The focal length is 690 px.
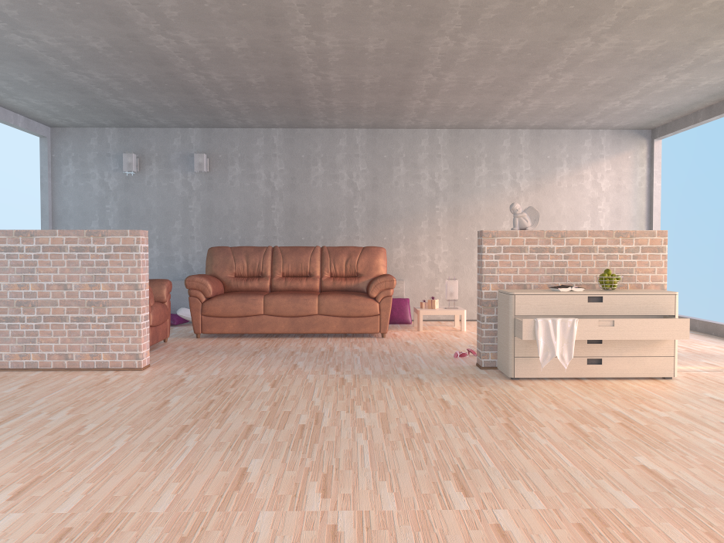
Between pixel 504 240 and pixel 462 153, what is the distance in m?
3.85

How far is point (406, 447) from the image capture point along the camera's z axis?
311cm

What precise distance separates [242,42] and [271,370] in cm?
248

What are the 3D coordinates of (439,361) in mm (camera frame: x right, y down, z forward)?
(628, 734, 5558)

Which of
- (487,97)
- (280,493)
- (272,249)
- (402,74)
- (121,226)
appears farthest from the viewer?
(121,226)

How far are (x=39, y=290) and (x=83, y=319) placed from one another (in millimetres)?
383

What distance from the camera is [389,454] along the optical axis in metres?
3.00

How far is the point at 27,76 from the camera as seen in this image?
619 cm

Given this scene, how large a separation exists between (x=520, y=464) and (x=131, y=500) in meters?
1.54

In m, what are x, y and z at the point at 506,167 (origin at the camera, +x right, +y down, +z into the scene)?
(1.86, -1.33, 8.81)

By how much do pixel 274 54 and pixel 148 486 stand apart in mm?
3855

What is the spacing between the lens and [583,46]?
5.28 metres

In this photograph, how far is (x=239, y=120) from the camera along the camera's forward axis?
821cm

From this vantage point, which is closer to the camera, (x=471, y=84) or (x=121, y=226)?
(x=471, y=84)

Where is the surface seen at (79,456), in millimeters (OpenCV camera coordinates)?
(-1233, 805, 2985)

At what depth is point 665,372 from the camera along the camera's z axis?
4762 millimetres

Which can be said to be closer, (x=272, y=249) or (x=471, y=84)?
(x=471, y=84)

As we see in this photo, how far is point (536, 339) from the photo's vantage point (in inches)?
178

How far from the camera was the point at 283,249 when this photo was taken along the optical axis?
7.86 meters

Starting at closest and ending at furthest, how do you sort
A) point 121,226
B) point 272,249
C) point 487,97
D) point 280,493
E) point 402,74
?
point 280,493 → point 402,74 → point 487,97 → point 272,249 → point 121,226

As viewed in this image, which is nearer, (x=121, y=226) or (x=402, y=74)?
(x=402, y=74)

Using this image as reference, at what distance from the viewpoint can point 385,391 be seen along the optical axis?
4.38 metres

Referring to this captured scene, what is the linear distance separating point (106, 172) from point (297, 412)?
6.07 meters
